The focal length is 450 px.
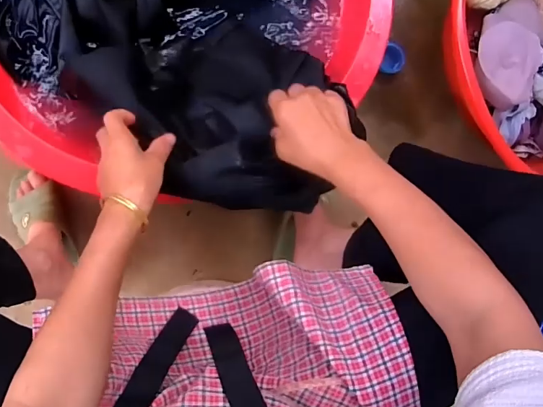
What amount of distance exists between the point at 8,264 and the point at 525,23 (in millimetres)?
1022

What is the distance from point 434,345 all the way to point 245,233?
457mm

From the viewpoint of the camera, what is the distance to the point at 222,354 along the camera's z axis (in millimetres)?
429

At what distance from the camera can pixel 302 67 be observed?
577mm

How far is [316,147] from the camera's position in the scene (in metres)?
0.44

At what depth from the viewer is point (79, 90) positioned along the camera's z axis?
52.7cm

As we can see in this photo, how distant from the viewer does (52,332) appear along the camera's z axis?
332 millimetres

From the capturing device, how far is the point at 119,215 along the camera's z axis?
1.370ft

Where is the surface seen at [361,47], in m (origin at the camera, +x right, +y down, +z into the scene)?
(0.139, -0.225, 0.622)

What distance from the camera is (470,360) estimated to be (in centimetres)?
31.3

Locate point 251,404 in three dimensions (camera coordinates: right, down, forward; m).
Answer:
(-0.012, 0.185, 0.380)

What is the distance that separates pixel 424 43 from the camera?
84.0 centimetres

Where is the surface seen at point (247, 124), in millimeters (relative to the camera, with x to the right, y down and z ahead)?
(-30, -99, 550)

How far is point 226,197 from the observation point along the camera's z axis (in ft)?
1.67
